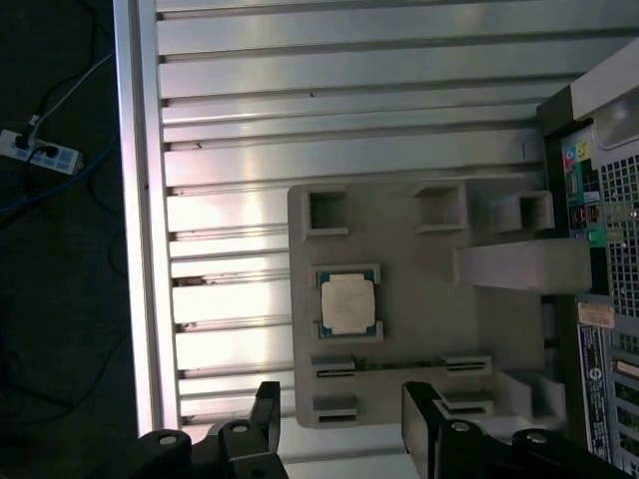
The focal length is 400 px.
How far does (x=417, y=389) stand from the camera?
138mm

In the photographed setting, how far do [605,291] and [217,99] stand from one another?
353mm

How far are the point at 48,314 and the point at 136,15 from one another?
1077 mm

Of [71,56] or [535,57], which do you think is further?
[71,56]

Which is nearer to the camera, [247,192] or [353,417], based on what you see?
[353,417]

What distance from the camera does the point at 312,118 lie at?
35.0 centimetres

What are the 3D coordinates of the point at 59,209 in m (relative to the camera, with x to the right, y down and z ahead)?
(-0.754, -0.106, 1.142)

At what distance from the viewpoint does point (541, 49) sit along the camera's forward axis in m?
0.357

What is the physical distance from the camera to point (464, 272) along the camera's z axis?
0.323m

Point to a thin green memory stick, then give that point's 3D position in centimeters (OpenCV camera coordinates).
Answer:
[399, 363], at (6.9, 10.0, 33.3)

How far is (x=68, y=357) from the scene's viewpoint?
3.725ft

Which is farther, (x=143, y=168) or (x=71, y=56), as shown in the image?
(x=71, y=56)

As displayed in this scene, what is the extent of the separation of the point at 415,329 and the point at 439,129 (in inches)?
7.04

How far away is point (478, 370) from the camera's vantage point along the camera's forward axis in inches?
12.39

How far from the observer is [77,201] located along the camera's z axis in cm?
114.5

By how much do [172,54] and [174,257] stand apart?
0.595 feet

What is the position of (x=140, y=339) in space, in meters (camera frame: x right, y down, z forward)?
(-0.151, 0.081, 0.336)

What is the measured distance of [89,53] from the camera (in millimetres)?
1177

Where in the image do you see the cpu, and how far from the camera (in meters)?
(348, 302), 0.322 meters
